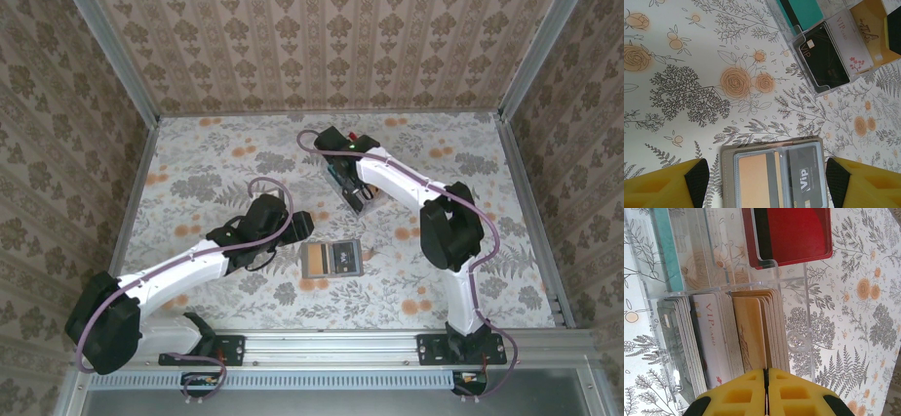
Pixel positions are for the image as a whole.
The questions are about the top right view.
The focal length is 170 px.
gripper tip distance to the black VIP card at x=805, y=182 (cm)	16.3
the card holder at x=728, y=173 relative to gripper (cm; use signs: + is left and up and forward)	4.2, -7.7, 6.3
fingertip offset to the beige card at x=754, y=182 (cm; positive means left and up and forward)	1.3, -9.2, 6.4
